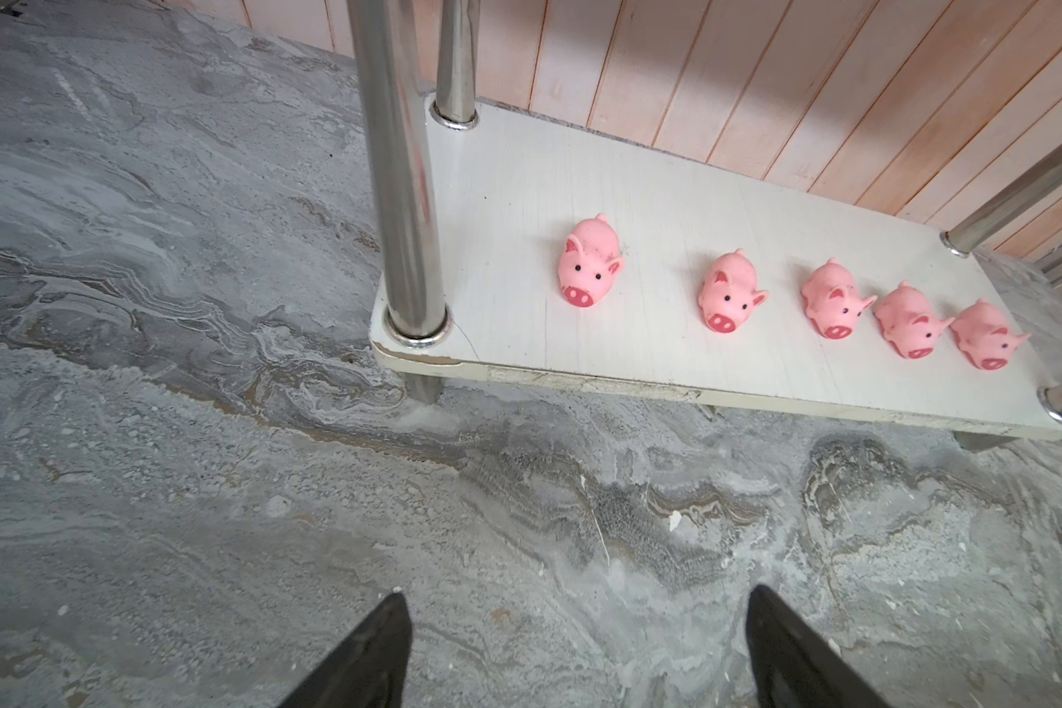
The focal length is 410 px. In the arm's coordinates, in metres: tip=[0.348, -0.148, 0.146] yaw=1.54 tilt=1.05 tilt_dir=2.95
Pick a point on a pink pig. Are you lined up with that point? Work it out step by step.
Pink pig: at (833, 298)
Spot straight below the gripper: (505, 630)
Offset right in the picture ≈ 0.177 m
Offset up in the picture ≈ 0.167 m
Picture right, in the arm's axes = (cos(yaw), sin(yaw)) = (cos(1.54), sin(1.54)) = (0.031, 1.000)
Picture up, in the arm's axes = (-sin(yaw), cos(yaw)) = (-1.000, 0.031)
Move = offset right × picture right + offset up × picture up = 0.177 × (0.031, 1.000) + 0.167 × (-1.000, 0.031) = (-0.162, 0.182) m
New position = tip + move = (0.348, -0.148) + (-0.162, 0.182) = (0.186, 0.034) m
Distance to move = √((-0.162)² + 0.182²) = 0.244 m
Lined up (within 0.02 m)? 0.244 ≥ 0.02, so no
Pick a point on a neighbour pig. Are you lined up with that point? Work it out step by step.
Neighbour pig: at (911, 327)
Spot straight below the gripper: (505, 630)
Offset right in the picture ≈ 0.240 m
Offset up in the picture ≈ 0.161 m
Picture right, in the arm's axes = (cos(yaw), sin(yaw)) = (cos(1.54), sin(1.54)) = (0.031, 1.000)
Picture up, in the arm's axes = (-sin(yaw), cos(yaw)) = (-1.000, 0.031)
Move = offset right × picture right + offset up × picture up = 0.240 × (0.031, 1.000) + 0.161 × (-1.000, 0.031) = (-0.154, 0.245) m
New position = tip + move = (0.348, -0.148) + (-0.154, 0.245) = (0.194, 0.097) m
Distance to move = √((-0.154)² + 0.245²) = 0.289 m
Lined up (within 0.02 m)? 0.289 ≥ 0.02, so no
